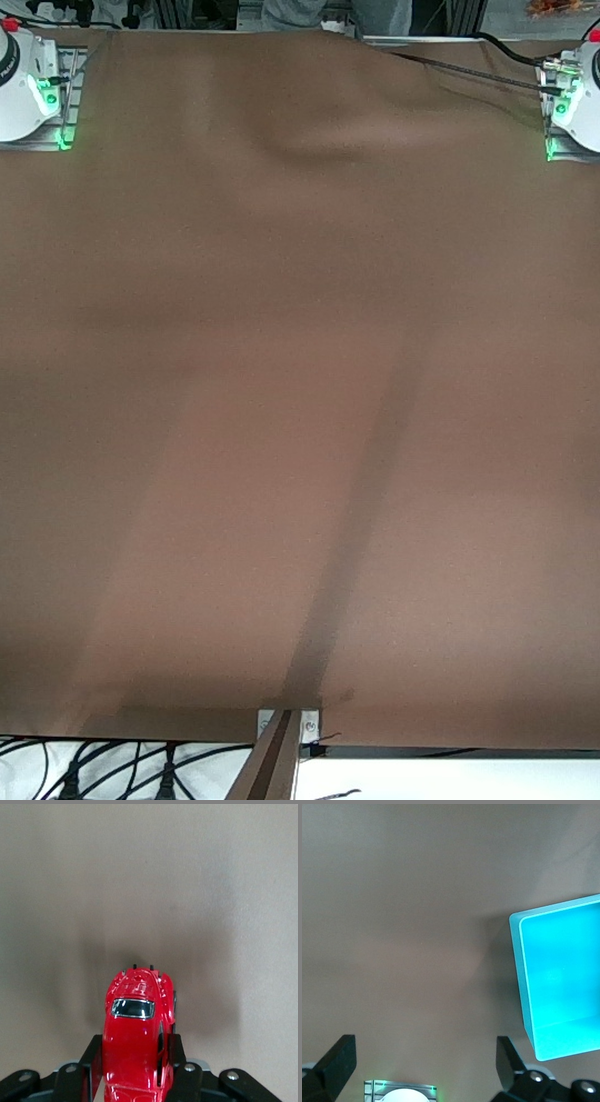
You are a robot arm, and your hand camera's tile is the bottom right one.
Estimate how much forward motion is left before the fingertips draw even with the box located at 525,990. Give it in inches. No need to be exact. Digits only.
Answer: 13
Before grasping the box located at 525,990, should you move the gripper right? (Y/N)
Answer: Y
